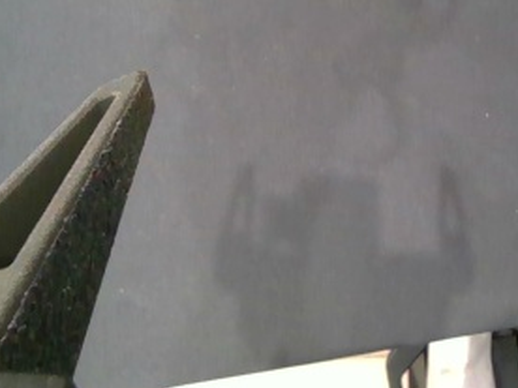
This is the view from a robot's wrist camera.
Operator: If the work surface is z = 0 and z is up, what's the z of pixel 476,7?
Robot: 0.0 inches
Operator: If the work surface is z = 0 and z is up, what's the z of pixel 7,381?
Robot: 10.5 inches
